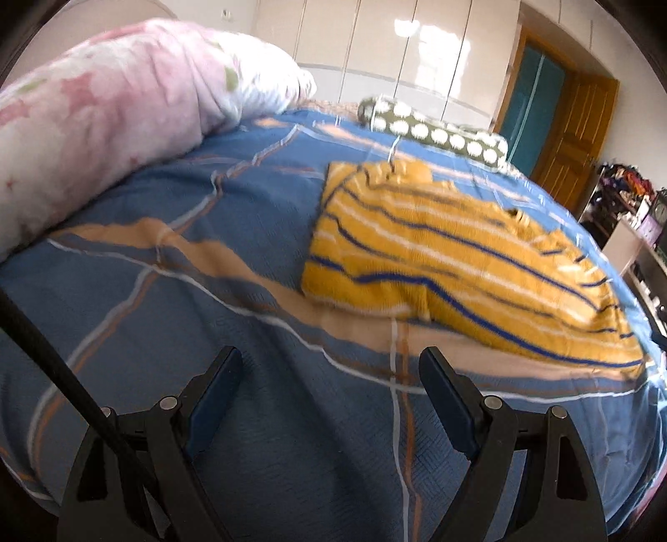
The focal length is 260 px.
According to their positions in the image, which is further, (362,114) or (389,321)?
(362,114)

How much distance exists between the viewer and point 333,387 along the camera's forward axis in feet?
0.36

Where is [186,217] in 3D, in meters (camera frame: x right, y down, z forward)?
(-0.123, -0.053, 0.187)

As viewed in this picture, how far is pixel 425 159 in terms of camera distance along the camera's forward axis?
0.46 meters

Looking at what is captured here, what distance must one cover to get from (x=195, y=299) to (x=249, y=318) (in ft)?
0.12

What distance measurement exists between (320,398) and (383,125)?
2.009 ft

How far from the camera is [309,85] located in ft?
2.77

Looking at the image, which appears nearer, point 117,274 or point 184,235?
point 117,274

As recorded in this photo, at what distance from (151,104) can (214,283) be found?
0.25 m

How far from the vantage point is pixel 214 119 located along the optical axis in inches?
12.32

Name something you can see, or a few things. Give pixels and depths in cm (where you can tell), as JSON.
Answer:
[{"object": "wooden door", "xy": [580, 138]}, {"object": "cluttered shelf", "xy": [625, 196]}, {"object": "blue bedspread", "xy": [175, 209], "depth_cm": 19.2}]

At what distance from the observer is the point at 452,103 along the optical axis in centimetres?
159.5

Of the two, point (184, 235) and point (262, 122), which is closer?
point (184, 235)

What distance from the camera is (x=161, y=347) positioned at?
0.11 metres

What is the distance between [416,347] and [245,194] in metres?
0.20

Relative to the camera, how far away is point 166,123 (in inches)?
8.78

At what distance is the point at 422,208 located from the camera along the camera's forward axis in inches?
8.25

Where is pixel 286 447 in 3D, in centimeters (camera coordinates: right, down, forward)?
(-1.8, 6.8, 8.6)
